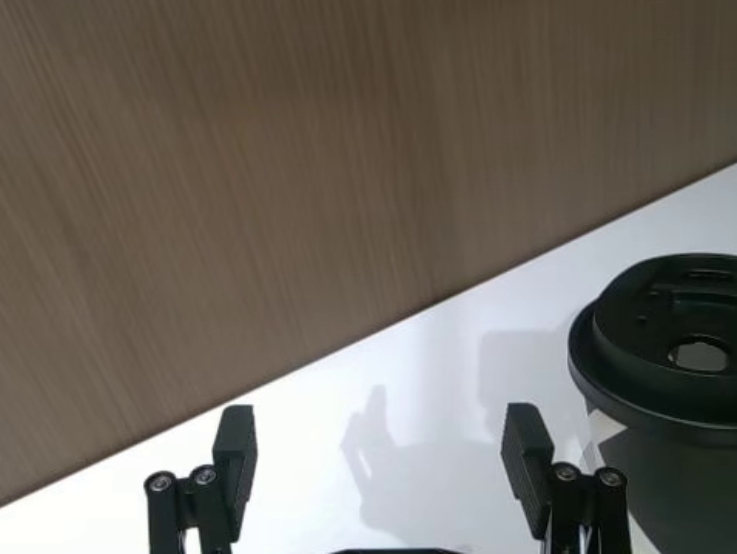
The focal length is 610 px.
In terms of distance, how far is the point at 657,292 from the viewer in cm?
22.4

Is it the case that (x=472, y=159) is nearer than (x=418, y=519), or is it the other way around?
(x=418, y=519)

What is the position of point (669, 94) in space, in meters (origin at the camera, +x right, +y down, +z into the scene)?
(0.247, -0.149, 0.504)

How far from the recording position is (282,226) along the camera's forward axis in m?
0.38

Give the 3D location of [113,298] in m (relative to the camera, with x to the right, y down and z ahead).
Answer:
(-0.148, 0.013, 0.348)

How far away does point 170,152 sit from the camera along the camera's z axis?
0.34m

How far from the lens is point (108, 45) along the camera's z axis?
30.4 cm

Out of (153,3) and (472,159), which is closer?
(153,3)

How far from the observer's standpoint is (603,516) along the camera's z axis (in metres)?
0.14

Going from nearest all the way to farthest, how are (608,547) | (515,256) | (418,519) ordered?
1. (608,547)
2. (418,519)
3. (515,256)

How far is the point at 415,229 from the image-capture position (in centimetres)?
43.1

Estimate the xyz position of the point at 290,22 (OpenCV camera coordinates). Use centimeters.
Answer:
(-4.3, -14.2, 34.2)

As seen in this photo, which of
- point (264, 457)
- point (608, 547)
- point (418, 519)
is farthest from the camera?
point (264, 457)

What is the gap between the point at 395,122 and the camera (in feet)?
1.29

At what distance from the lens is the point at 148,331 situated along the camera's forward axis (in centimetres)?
36.4

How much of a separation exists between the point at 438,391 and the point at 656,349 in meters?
0.19

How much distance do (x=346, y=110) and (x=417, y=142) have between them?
0.06 metres

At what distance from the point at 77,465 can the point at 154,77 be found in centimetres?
24.0

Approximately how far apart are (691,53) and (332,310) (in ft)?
1.18

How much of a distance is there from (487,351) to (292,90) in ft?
0.67

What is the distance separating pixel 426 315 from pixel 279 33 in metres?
0.22

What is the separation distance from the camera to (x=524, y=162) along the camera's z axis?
0.46 metres

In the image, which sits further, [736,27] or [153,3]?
[736,27]
